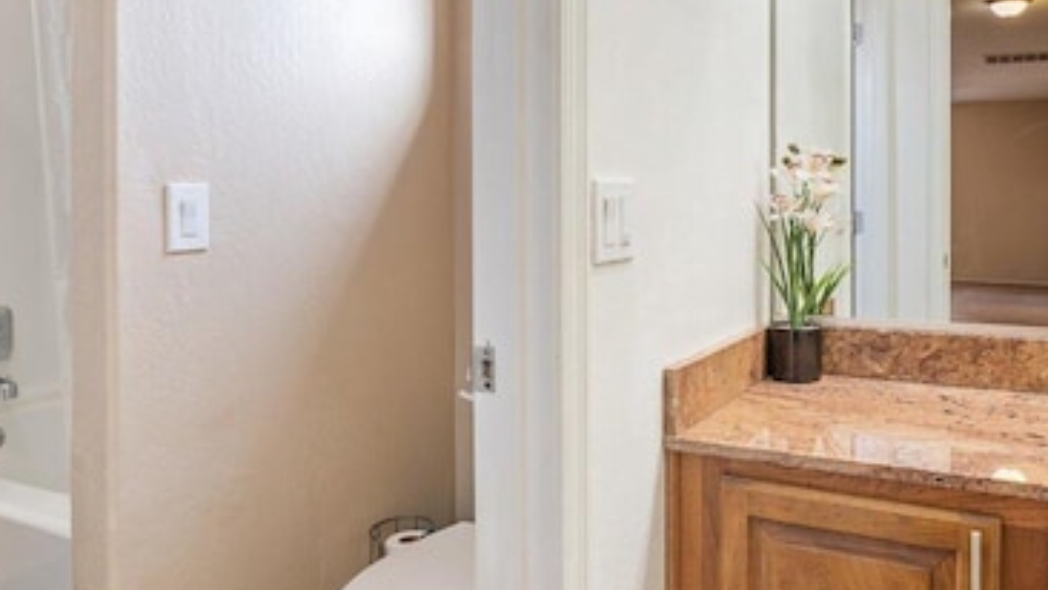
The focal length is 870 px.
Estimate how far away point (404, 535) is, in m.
2.150
